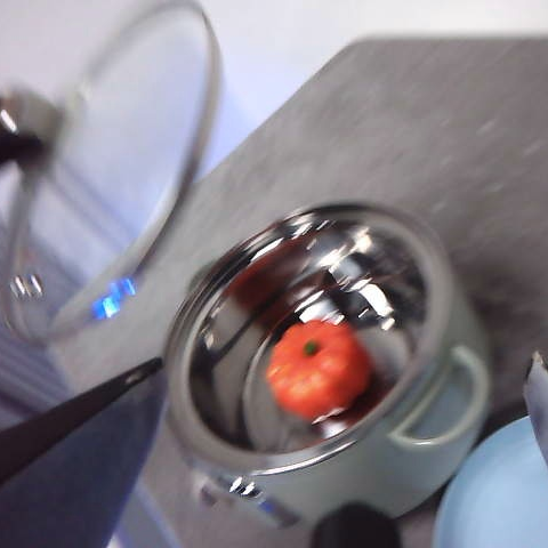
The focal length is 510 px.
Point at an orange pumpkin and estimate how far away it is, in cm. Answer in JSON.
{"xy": [316, 369], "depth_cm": 38.2}
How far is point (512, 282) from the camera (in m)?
0.483
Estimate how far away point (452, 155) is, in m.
0.634
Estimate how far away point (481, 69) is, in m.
0.732
